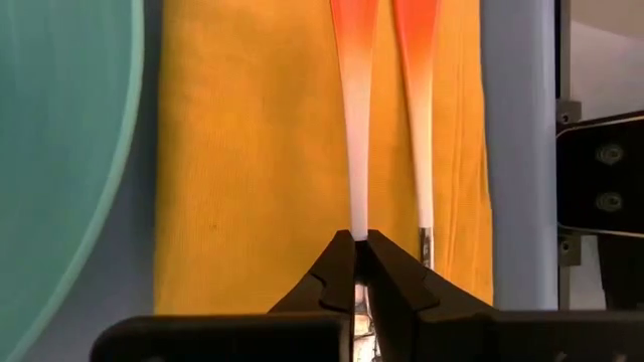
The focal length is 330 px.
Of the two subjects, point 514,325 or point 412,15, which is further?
point 412,15

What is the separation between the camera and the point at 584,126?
0.129 meters

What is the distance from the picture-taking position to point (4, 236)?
96 mm

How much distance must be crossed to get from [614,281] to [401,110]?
4.43 inches

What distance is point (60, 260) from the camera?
3.89 inches

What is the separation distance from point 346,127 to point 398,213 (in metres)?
0.038

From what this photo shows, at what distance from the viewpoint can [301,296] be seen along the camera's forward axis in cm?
6.4

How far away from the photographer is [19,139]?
0.319 feet

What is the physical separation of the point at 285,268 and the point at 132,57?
0.274 ft

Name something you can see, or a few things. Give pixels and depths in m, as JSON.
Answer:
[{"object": "orange-handled utensil", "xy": [354, 121], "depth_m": 0.108}]

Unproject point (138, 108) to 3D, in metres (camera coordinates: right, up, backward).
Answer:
(-0.063, 0.026, -0.109)

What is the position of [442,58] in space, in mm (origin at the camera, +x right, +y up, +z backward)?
(45, 49, -126)

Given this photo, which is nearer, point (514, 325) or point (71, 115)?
point (514, 325)

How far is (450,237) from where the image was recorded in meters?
0.128

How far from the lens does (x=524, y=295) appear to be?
0.140m

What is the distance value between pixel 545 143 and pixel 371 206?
81 millimetres

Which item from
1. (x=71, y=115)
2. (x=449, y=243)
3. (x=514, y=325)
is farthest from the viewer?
(x=449, y=243)

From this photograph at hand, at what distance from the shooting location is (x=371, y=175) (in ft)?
0.380
